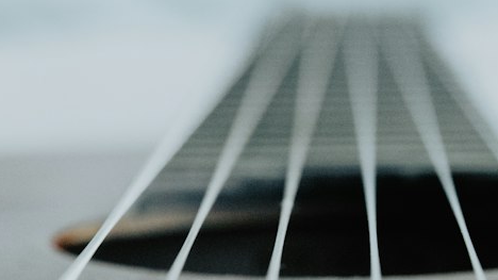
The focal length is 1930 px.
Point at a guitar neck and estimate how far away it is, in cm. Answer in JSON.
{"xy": [334, 115], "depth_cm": 33.8}
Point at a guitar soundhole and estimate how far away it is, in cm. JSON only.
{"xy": [345, 231], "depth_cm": 31.1}
